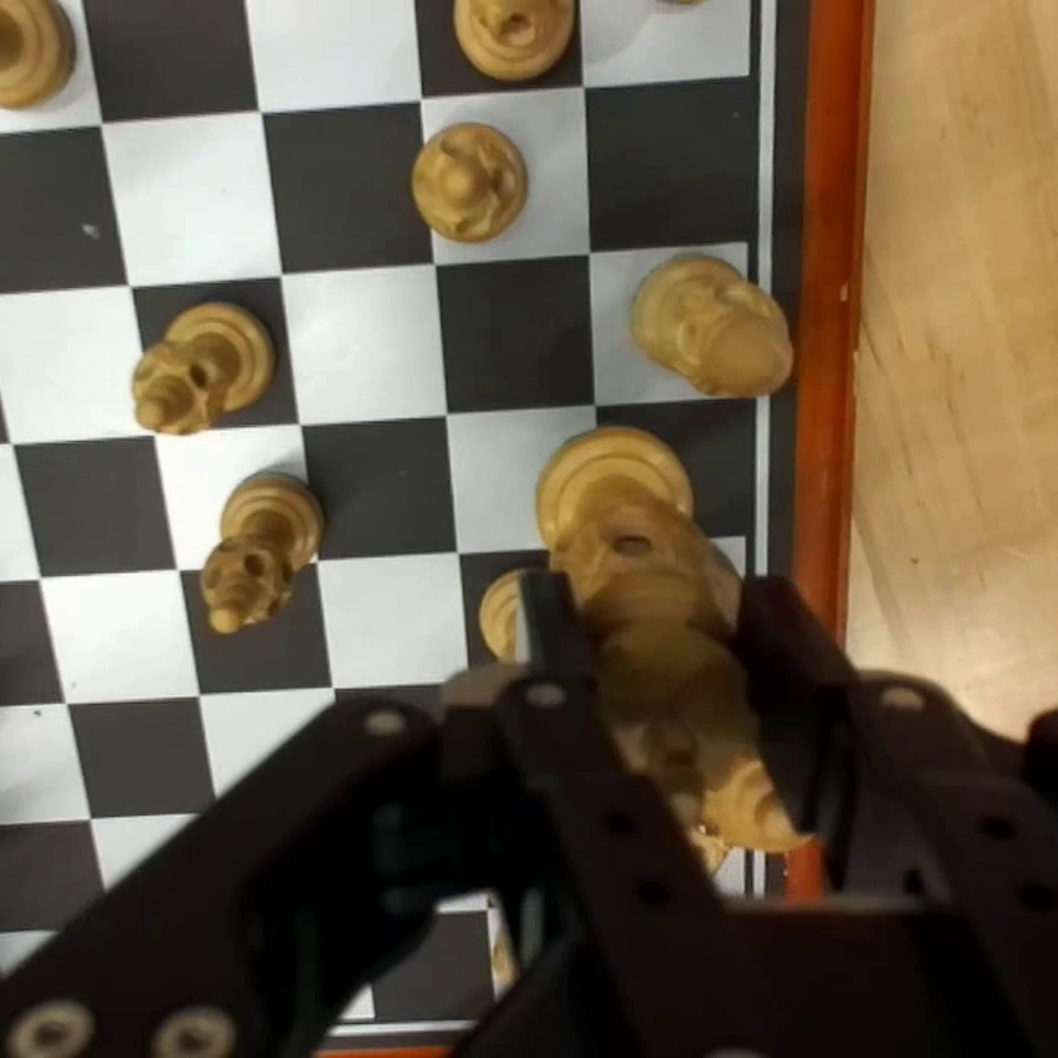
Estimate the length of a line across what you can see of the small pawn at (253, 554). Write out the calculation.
Actual size ≈ 1.9 cm
Opposite edges: (221, 543), (299, 570)
Size in pixels = √((299 − 221)² + (570 − 543)²) = 83 px
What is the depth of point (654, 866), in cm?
9.0
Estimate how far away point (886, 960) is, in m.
0.09
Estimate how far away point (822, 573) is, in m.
0.30
